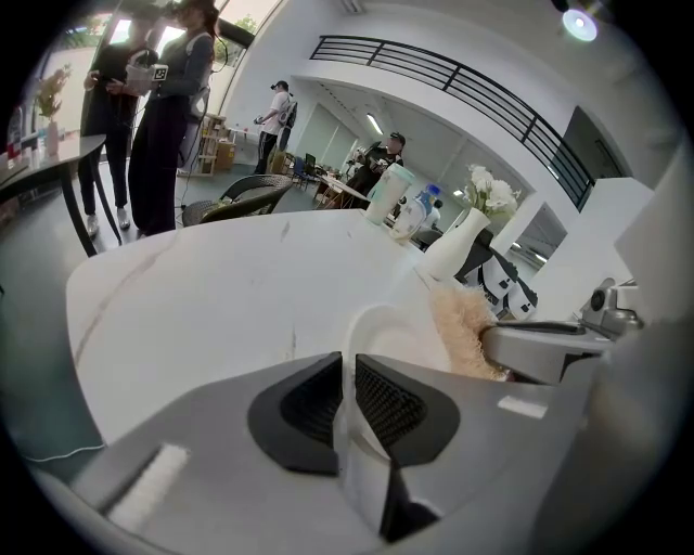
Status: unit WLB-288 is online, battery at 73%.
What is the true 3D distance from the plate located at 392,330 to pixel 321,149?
~609.0 centimetres

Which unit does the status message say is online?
Unit WLB-288

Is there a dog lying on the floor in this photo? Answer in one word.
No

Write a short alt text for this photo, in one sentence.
A wide-angle view from a gripper over a white table in a bright indoor space, with people standing in the background.

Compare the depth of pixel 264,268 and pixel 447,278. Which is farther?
pixel 447,278

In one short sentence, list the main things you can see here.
There is a white table, a gripper, a white vase with white flowers, a cup, a bottle, a fluffy tan object, a woven chair, a black railing and several people.

